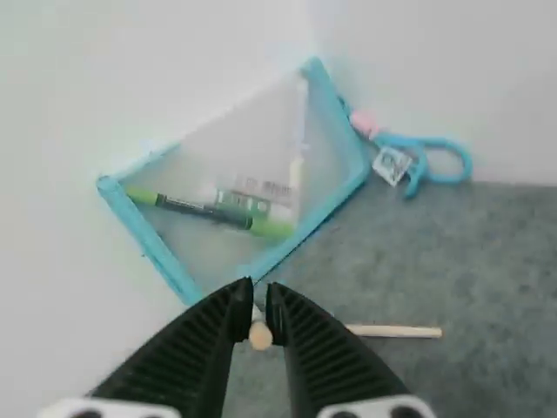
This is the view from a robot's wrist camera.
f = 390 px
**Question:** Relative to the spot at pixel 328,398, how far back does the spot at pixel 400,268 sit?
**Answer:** The distance from the camera to the spot at pixel 400,268 minus the distance to the spot at pixel 328,398 comes out to 16 centimeters.

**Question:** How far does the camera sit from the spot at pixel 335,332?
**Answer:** The z-distance from the camera to the spot at pixel 335,332 is 10 centimeters.

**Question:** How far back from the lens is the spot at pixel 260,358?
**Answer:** The distance between the camera and the spot at pixel 260,358 comes out to 22 centimeters.

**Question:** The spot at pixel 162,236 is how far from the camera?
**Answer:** The range from the camera to the spot at pixel 162,236 is 26 centimeters.

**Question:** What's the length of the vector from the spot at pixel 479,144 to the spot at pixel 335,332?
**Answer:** A string stretched from the spot at pixel 479,144 to the spot at pixel 335,332 would measure 22 centimeters.

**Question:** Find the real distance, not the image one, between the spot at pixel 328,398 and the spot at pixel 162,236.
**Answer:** Going straight from the spot at pixel 328,398 to the spot at pixel 162,236 covers 21 centimeters.

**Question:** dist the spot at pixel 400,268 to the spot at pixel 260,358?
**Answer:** The actual distance between the spot at pixel 400,268 and the spot at pixel 260,358 is close to 10 centimeters.

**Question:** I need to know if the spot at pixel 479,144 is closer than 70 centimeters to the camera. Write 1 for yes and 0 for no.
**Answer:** 1

